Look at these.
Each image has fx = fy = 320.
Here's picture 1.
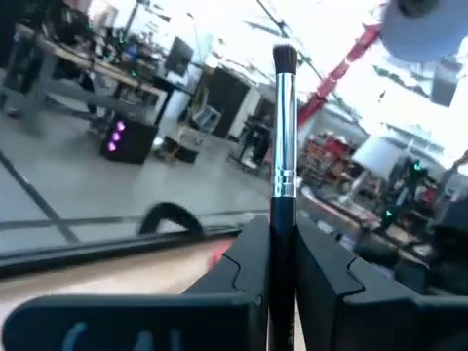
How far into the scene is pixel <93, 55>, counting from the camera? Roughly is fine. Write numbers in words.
Three hundred thirty-eight centimetres.

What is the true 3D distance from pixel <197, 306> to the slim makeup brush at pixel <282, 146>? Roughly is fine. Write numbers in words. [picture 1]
Seven centimetres.

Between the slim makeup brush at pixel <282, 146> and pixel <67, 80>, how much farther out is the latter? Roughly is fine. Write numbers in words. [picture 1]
Three hundred twenty centimetres.

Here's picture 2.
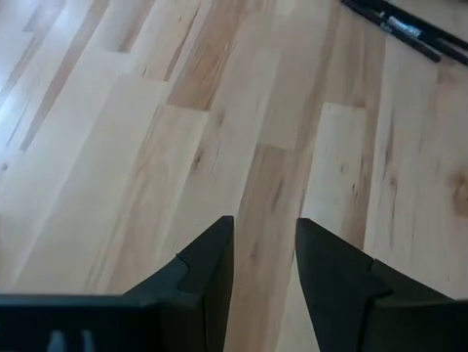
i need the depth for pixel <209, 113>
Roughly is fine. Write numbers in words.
Twenty-six centimetres.

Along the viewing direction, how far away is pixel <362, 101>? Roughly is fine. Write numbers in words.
Twenty-five centimetres.

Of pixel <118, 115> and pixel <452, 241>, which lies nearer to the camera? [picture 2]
Pixel <452, 241>.

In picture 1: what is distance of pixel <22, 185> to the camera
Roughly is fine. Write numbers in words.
Two hundred fourteen centimetres.

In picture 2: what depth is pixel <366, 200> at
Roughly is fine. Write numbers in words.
Twenty-two centimetres.

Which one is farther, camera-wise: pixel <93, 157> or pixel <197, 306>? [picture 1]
Pixel <93, 157>.

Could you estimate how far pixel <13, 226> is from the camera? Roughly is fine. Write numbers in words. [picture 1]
One hundred seventy-three centimetres.

